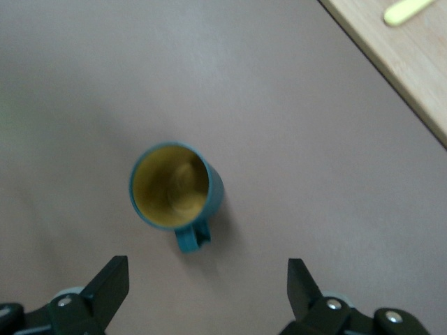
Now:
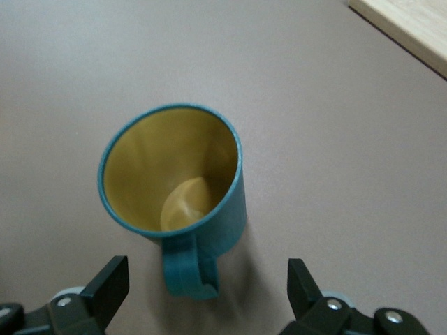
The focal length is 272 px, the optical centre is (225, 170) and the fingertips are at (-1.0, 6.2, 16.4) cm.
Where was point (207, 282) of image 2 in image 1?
[202, 239]
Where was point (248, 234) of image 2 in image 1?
[225, 199]
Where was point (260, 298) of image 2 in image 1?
[236, 236]
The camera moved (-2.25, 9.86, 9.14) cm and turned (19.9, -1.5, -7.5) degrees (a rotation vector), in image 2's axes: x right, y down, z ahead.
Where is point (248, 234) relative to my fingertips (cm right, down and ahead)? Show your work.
Match in image 1: (225, 199)
Lens distortion: small
Without the rotation = (225, 199) rotated by (-19.9, 1.5, 7.5) degrees = (222, 303)
Disparity in y = 303 − 234 = 69 px
Pixels from centre = 303 − 170 = 133 px
Depth = (focal length × move down − pixels from centre × move ahead) / disparity = (272 × 9.86 − 133 × 9.14) / 69 = (2681.92 − 1215.62) / 69 = 1466.3 / 69 = 21.3 cm
Right of the camera = (x − centre x) × depth / focal length = (248 − 225) × 21.3 / 272 = 1.8 cm
Down from the camera = (y − centre y) × depth / focal length = (234 − 170) × 21.3 / 272 = 5.0 cm
From the fingertips = (right, down, depth) − fingertips = (1.8, 5.0, 21.3) − (-1.0, 6.2, 16.4) = (2.8, -1.2, 4.9) cm
Between the fingers? no
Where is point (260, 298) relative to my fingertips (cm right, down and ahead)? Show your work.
Match in image 1: (236, 236)
Lens distortion: small
Without the rotation = (236, 236) rotated by (-19.9, 1.5, 7.5) degrees = (229, 352)
Disparity in y = 352 − 298 = 54 px
Pixels from centre = 352 − 170 = 182 px
Depth = (focal length × move down − pixels from centre × move ahead) / disparity = (272 × 9.86 − 182 × 9.14) / 54 = (2681.92 − 1663.48) / 54 = 1018.44 / 54 = 18.9 cm
Right of the camera = (x − centre x) × depth / focal length = (260 − 225) × 18.9 / 272 = 2.4 cm
Down from the camera = (y − centre y) × depth / focal length = (298 − 170) × 18.9 / 272 = 8.9 cm
From the fingertips = (right, down, depth) − fingertips = (2.4, 8.9, 18.9) − (-1.0, 6.2, 16.4) = (3.4, 2.7, 2.5) cm
Between the fingers? no
